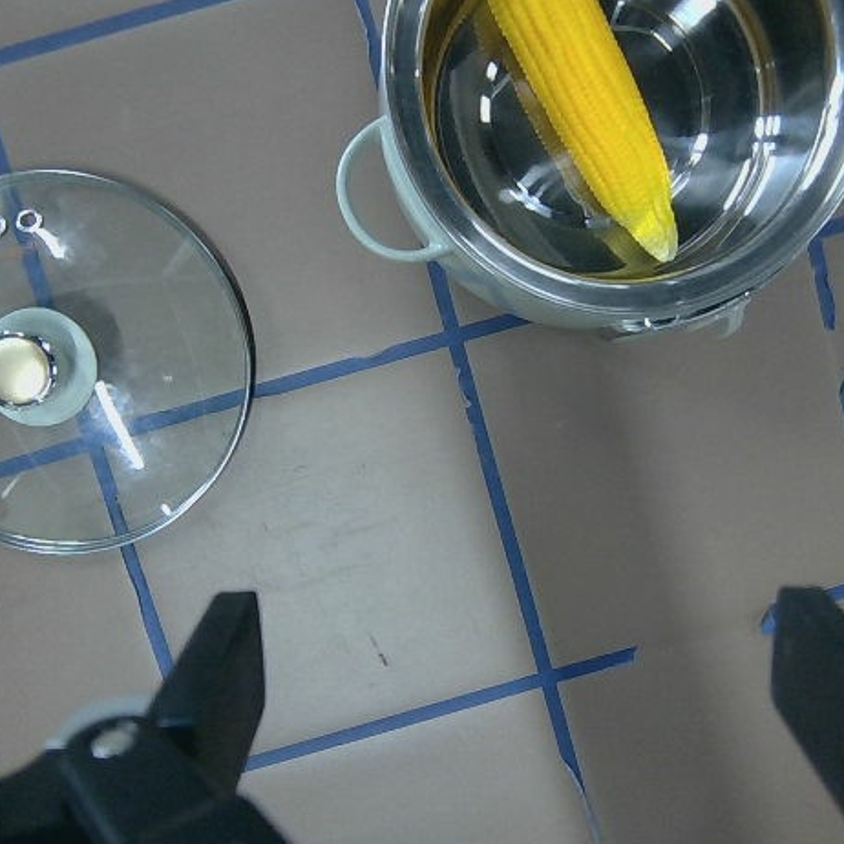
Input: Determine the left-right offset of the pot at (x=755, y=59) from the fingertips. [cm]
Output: Right: 14.7 cm
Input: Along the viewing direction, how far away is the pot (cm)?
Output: About 47.5 cm
